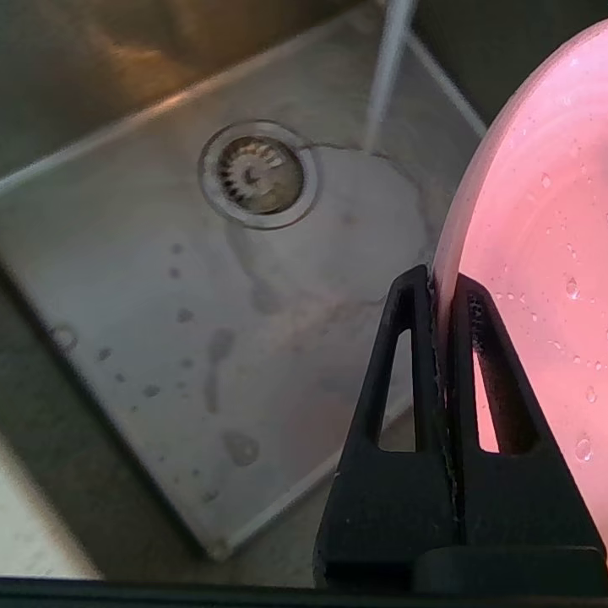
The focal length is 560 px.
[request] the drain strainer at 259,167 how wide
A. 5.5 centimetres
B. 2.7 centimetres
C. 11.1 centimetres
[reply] C.
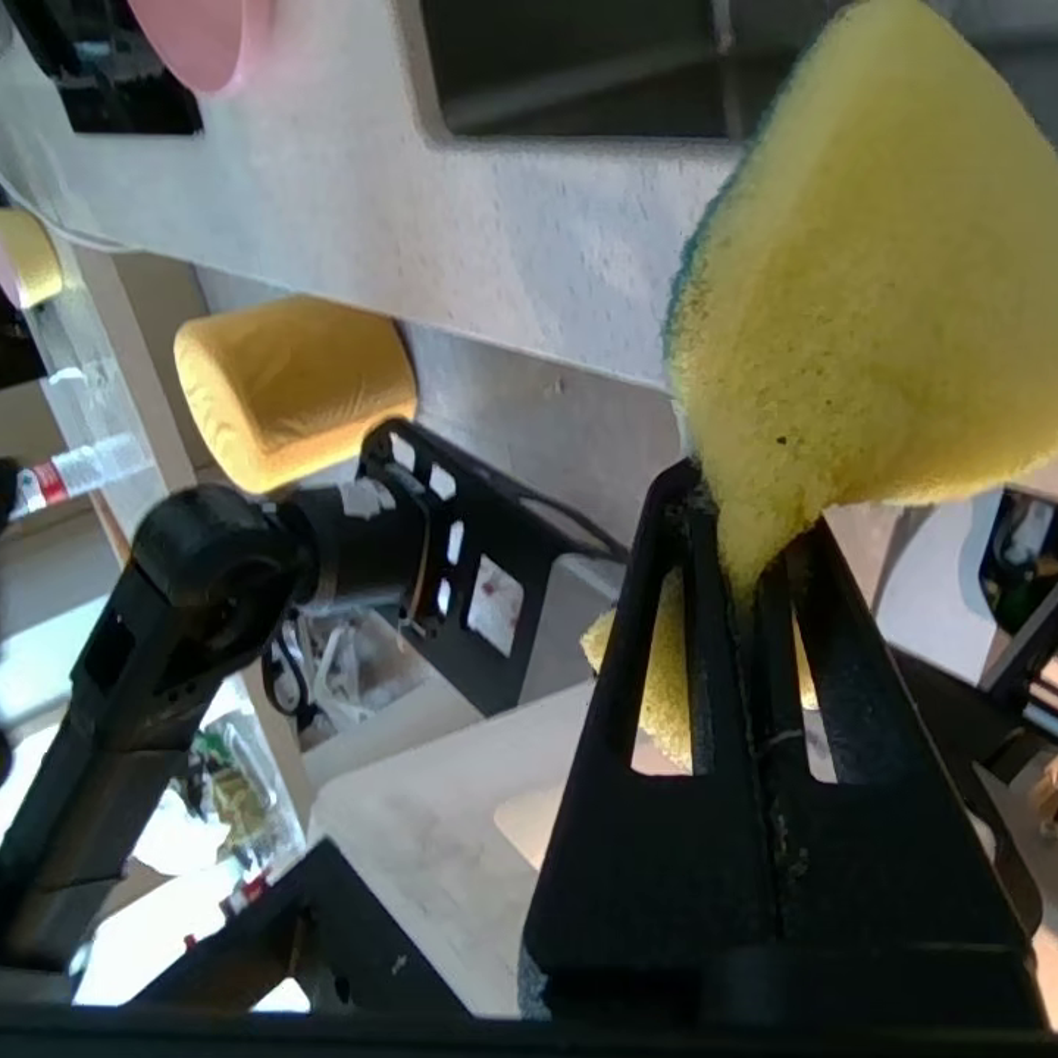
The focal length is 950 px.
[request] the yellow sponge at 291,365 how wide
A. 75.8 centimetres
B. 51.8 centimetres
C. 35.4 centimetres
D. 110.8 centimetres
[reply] B.
